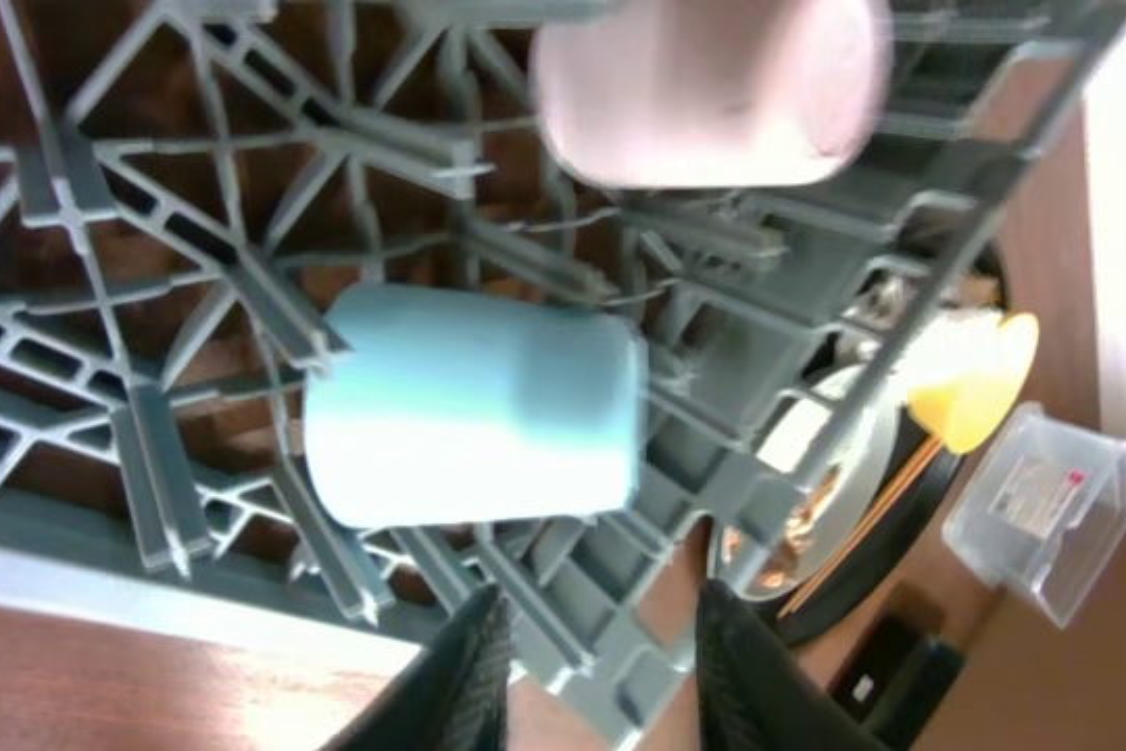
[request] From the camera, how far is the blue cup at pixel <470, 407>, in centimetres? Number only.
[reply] 18
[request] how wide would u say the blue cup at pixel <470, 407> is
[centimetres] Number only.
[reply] 9
